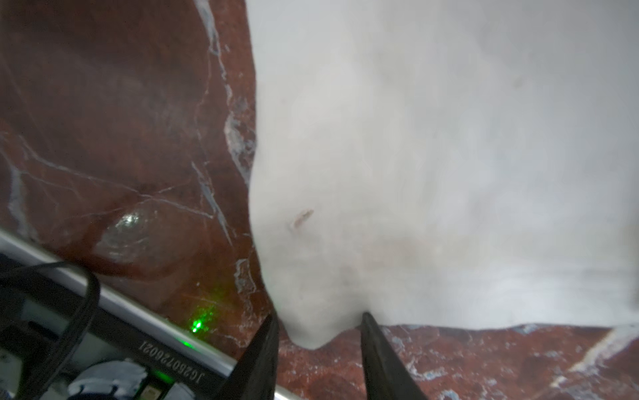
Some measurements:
Pixel (x=84, y=169) sits eighty-nine millimetres from the camera.
Pixel (x=288, y=366) is farther from the camera than pixel (x=197, y=45) by thirty-nine millimetres.
Pixel (x=312, y=240) has a depth from the camera of eighty-nine millimetres.
Pixel (x=118, y=205) lies at roughly ninety-two millimetres from the camera.
